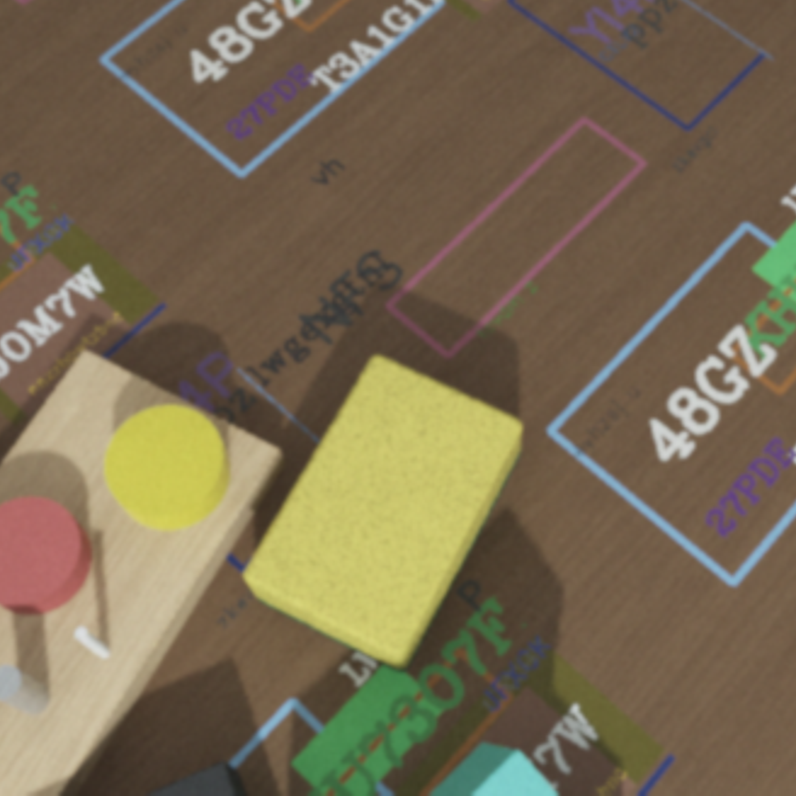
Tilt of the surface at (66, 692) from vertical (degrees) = 90°
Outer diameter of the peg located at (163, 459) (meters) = 0.046 meters
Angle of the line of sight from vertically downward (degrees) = 23°
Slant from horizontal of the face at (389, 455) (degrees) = 0°
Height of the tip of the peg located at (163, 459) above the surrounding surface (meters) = 0.018 meters
